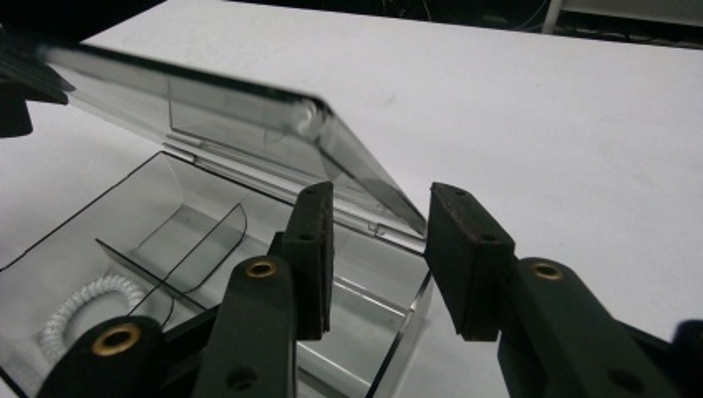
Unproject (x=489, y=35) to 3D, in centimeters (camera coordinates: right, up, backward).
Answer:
(14.7, 17.2, -37.8)

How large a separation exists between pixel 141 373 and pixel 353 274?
6.08 inches

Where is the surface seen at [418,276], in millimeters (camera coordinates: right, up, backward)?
(37, -42, -195)

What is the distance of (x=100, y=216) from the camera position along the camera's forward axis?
0.200 meters

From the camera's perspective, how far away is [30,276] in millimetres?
180

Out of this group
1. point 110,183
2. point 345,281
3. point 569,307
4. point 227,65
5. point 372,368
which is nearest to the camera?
point 569,307

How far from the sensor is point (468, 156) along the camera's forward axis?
256mm

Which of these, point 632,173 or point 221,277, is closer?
point 221,277

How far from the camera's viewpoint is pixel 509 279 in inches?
2.81

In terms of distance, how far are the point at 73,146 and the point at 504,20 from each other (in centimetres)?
157.8

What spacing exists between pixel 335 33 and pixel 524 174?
28.7 centimetres

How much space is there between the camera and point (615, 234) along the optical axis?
0.658ft

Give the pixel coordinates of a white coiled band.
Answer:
(88, 312)

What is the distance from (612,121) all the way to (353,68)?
22.6cm

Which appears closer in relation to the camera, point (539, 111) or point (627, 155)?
point (627, 155)

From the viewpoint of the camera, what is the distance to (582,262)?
0.191 meters

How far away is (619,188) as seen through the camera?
22.3cm

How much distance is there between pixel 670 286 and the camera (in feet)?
0.583
